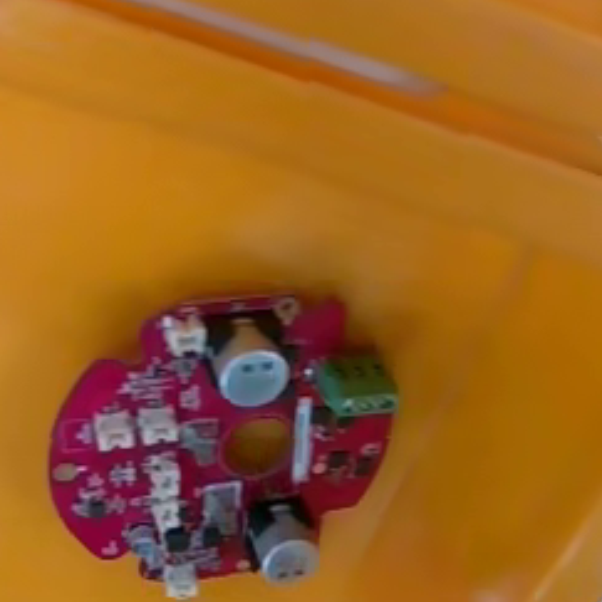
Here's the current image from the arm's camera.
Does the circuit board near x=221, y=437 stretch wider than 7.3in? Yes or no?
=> no
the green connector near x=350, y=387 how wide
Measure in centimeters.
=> Roughly 1.8cm.
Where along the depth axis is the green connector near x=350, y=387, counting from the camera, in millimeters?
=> About 240mm.
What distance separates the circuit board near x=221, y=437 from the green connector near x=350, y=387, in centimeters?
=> They're about 3.6cm apart.
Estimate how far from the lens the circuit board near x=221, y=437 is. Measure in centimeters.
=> Somewhere near 24.8cm.
